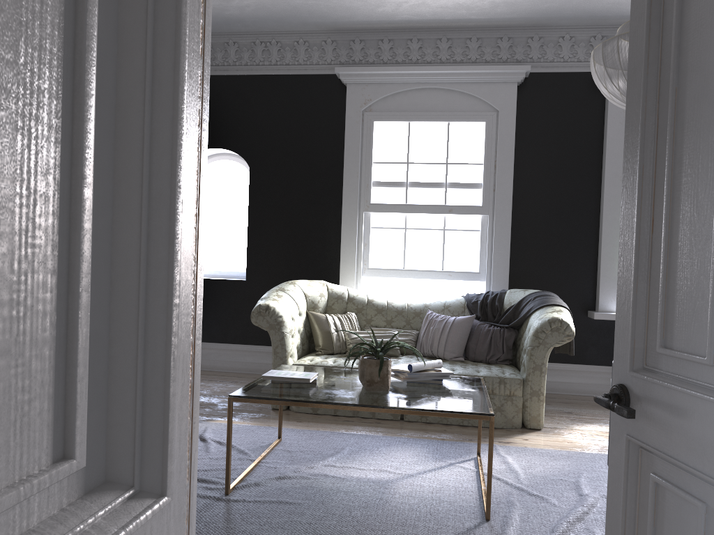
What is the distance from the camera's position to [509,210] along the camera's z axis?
6609 millimetres

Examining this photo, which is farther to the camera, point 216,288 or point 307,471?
point 216,288

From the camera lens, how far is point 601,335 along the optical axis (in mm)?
6628

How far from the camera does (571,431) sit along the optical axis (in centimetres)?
512

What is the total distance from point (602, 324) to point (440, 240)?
195 cm

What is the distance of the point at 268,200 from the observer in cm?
715

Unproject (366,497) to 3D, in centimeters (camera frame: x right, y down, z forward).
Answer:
(5, 123, 349)

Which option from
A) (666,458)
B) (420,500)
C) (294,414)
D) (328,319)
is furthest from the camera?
(328,319)

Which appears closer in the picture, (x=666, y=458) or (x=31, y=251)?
(x=31, y=251)

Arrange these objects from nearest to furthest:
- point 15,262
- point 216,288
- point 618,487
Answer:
point 15,262, point 618,487, point 216,288

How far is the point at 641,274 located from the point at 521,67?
17.9 ft

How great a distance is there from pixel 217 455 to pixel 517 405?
2.49m

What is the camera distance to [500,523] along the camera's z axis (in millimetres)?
3193

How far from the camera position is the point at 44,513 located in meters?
0.54

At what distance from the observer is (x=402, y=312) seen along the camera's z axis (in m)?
6.28

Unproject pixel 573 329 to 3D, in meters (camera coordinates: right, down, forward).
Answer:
(1.78, 0.40, 5.07)

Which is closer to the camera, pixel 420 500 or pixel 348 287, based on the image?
pixel 420 500

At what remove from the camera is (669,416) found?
1.43 metres

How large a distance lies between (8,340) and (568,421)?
5.53 metres

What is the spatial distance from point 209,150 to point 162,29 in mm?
6970

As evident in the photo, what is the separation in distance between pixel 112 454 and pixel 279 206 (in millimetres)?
6599

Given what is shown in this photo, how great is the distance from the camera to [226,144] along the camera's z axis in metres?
7.21

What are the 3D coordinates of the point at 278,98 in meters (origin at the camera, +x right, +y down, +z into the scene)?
(-0.90, -2.09, 7.11)
